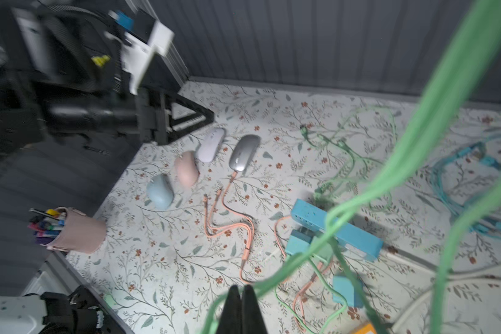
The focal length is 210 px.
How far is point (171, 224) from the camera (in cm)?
55.4
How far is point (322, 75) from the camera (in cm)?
57.6
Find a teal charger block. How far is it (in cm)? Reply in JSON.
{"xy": [342, 284], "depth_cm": 35.4}
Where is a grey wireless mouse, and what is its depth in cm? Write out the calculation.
Position in the image: (243, 152)
Edge pixels: (235, 170), (252, 134)
Span in pixels = sqrt((252 - 235)**2 + (170 - 134)**2) = 40 px
Actual span ~ 10.9 cm
Distance = focal length * actual span / span in pixels = 210 * 10.9 / 40 = 57.2 cm
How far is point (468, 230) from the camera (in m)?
0.352
